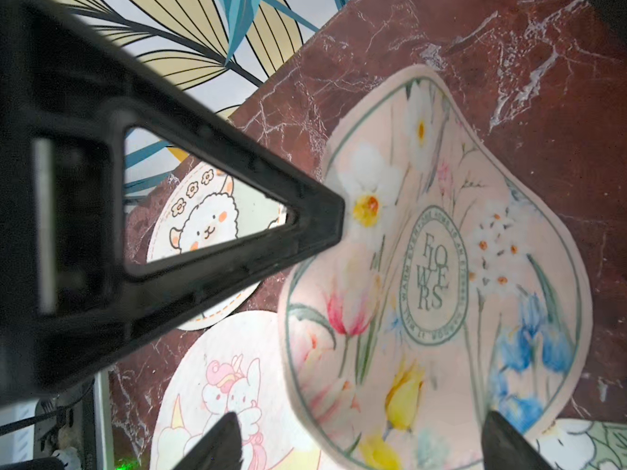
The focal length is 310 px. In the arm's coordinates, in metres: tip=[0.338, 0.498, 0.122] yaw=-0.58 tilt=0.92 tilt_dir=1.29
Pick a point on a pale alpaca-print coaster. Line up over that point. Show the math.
Pale alpaca-print coaster: at (216, 211)
Spot straight below the gripper: (421, 410)
Offset right in the picture ≈ -0.193 m
Offset up in the picture ≈ 0.163 m
Picture right, in the arm's axes = (cos(yaw), sin(yaw)) = (cos(-0.58), sin(-0.58)) = (0.836, -0.548)
Picture up, in the arm's axes = (-sin(yaw), cos(yaw)) = (0.548, 0.836)
Move = offset right × picture right + offset up × picture up = -0.193 × (0.836, -0.548) + 0.163 × (0.548, 0.836) = (-0.072, 0.242) m
New position = tip + move = (0.338, 0.498) + (-0.072, 0.242) = (0.266, 0.740) m
Distance to move = √((-0.072)² + 0.242²) = 0.252 m
Already lined up (within 0.02 m)? 0.252 ≥ 0.02, so no
